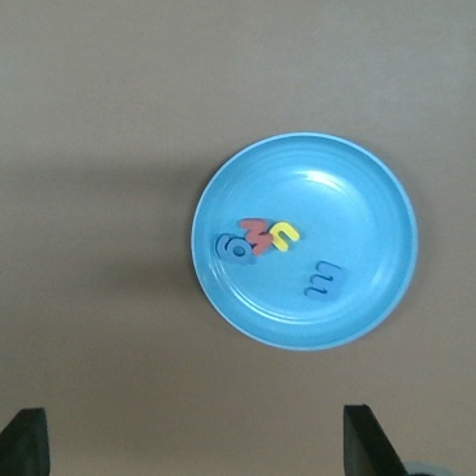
**Would a 10 centimetres advance of the TCP along its approach vector fall short of the blue plate at (306,227)?
[1] No [2] Yes**
2

**aligned with the blue plate at (306,227) within 5 centimetres?
[1] Yes [2] No**
2

